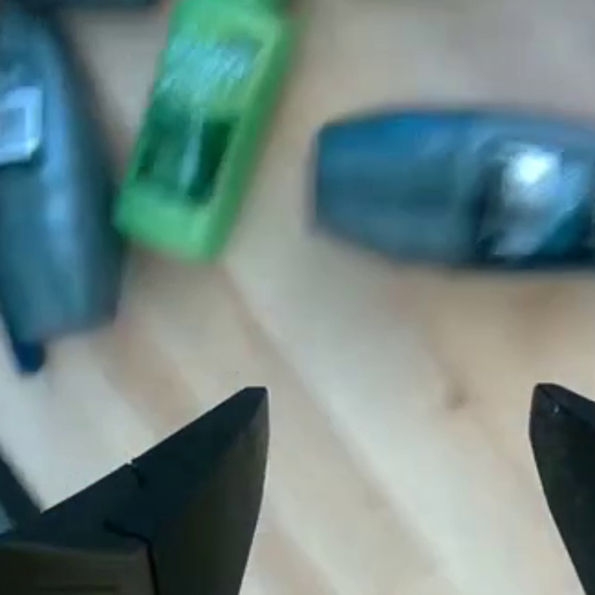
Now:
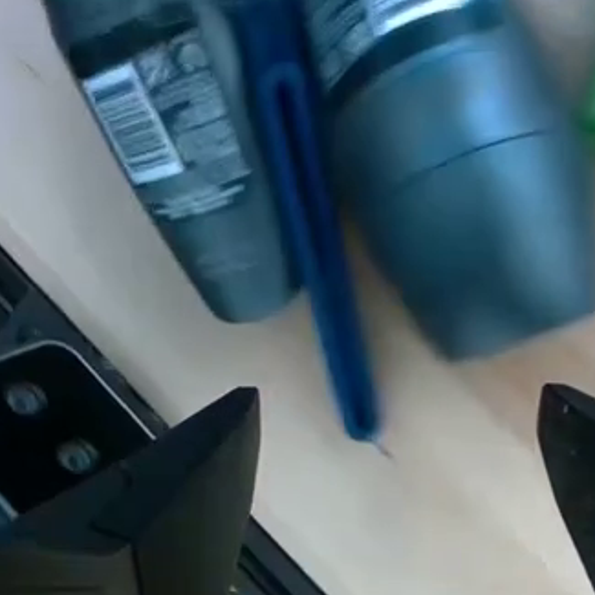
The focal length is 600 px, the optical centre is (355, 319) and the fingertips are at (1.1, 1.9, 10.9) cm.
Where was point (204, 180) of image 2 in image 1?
out of view
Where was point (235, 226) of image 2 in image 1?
out of view
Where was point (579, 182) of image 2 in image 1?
[103, 255]
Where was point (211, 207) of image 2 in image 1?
out of view
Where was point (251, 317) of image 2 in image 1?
out of view
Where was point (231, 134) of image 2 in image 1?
out of view
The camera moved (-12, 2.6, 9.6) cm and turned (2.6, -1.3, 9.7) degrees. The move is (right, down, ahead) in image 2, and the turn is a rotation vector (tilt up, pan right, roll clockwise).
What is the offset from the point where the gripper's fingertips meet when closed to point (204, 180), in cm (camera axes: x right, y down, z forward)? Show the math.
Match in image 1: out of view, so can't triangulate
Estimated depth: about 11.7 cm
Right of the camera = (x - centre x) * depth / focal length = (204 - 355) * 11.7 / 600 = -2.9 cm
Down from the camera = (y - centre y) * depth / focal length = (180 - 319) * 11.7 / 600 = -2.7 cm
From the fingertips = (right, down, depth) - fingertips = (-2.9, -2.7, 11.7) - (1.1, 1.9, 10.9) = (-4.0, -4.6, 0.8) cm
Would closing now pinch that exact spot? no
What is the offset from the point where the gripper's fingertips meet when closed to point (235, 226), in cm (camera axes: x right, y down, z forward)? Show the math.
Match in image 1: out of view, so can't triangulate
Estimated depth: about 12.1 cm
Right of the camera = (x - centre x) * depth / focal length = (235 - 355) * 12.1 / 600 = -2.4 cm
Down from the camera = (y - centre y) * depth / focal length = (226 - 319) * 12.1 / 600 = -1.9 cm
From the fingertips = (right, down, depth) - fingertips = (-2.4, -1.9, 12.1) - (1.1, 1.9, 10.9) = (-3.5, -3.8, 1.2) cm
Would closing now pinch that exact spot? no
